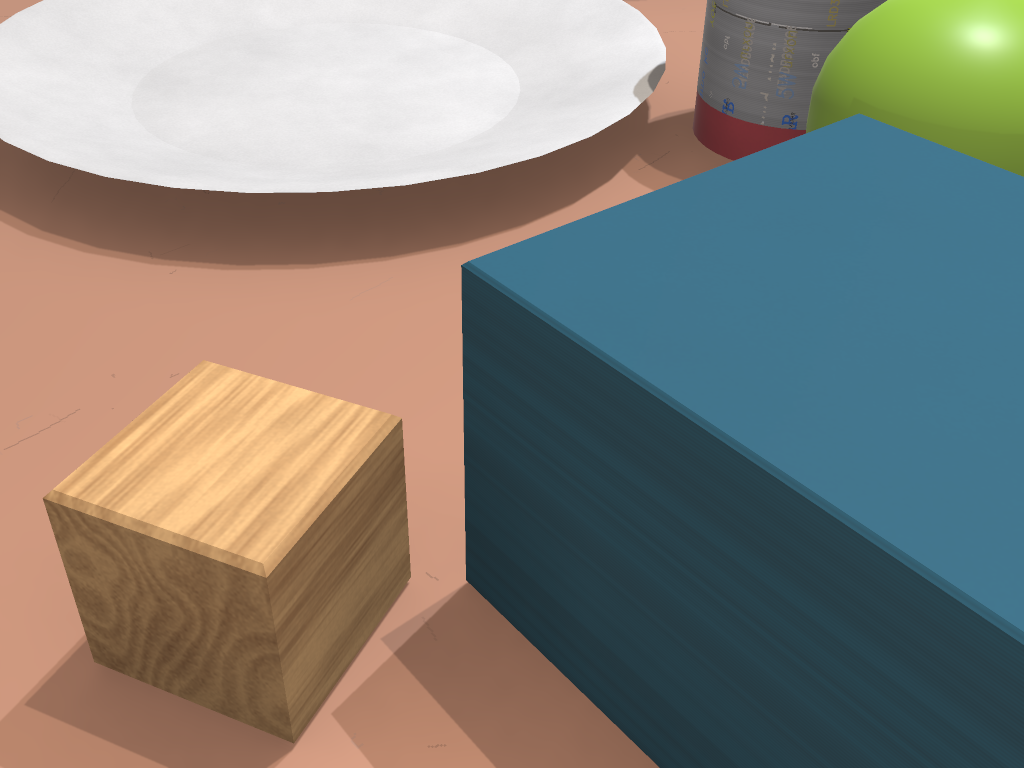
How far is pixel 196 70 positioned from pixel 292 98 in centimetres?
4.9

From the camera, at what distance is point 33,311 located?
0.980ft

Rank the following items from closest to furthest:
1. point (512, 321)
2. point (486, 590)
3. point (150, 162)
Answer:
1. point (512, 321)
2. point (486, 590)
3. point (150, 162)

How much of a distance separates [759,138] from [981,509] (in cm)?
26.0

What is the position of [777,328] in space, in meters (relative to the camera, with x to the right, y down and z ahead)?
(0.039, -0.008, 0.163)

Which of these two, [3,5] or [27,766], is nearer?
[27,766]

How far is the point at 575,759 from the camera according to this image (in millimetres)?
188

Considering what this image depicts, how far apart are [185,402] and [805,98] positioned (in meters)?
0.243

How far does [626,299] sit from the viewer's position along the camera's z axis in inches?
6.64

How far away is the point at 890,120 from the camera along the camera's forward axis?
0.936 feet

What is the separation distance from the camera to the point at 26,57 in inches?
15.96

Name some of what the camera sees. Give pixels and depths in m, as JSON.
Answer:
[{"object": "cube", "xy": [238, 543], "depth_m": 0.169}]

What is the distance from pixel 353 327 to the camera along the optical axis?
0.294 m

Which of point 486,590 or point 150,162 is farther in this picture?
point 150,162

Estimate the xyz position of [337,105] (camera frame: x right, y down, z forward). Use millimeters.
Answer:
(-64, -102, 405)

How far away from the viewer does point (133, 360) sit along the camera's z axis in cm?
28.1

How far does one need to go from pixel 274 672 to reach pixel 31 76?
297 mm

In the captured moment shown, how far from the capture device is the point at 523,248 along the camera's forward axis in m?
0.181
